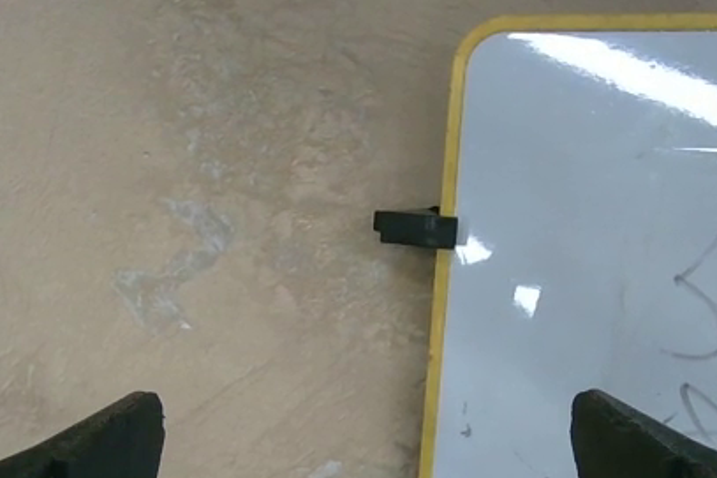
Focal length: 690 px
Measured left/right from the fingertips, the whiteboard at (686, 207) sits 12 cm to the right.
Measured along the approach axis, the fingertips are short of the whiteboard at (686, 207) by 11 cm.
